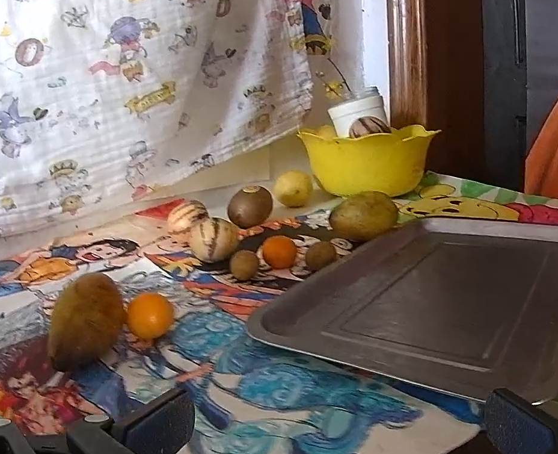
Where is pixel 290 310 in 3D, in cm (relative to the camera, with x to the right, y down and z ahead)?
(0.7, 5.9, 31.3)

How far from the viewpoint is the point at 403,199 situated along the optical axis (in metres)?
0.645

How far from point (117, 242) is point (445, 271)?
38.9 centimetres

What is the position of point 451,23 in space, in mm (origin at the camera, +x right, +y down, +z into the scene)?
(307, -392, 740)

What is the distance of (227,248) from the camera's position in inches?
17.04

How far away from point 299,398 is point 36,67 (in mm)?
462

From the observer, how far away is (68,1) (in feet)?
1.477

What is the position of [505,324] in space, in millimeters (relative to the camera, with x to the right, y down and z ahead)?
(148, 62, 264)

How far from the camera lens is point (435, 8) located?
2.311ft

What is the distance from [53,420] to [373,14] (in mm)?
801

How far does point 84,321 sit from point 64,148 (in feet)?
0.984

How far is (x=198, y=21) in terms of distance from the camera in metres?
0.554

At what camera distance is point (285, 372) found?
24.2cm

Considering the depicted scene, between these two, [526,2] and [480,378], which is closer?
[480,378]

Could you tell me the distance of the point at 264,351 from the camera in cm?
26.9

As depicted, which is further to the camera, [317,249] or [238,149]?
[238,149]

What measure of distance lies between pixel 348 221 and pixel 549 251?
20.3 cm

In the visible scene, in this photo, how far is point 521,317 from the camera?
10.48 inches

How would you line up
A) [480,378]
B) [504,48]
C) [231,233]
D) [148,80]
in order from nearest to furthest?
[480,378], [231,233], [148,80], [504,48]

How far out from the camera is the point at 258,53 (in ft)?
2.114

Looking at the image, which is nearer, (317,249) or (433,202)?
(317,249)

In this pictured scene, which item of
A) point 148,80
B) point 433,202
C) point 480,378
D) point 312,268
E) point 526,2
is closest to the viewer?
point 480,378

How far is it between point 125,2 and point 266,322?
1.443 feet
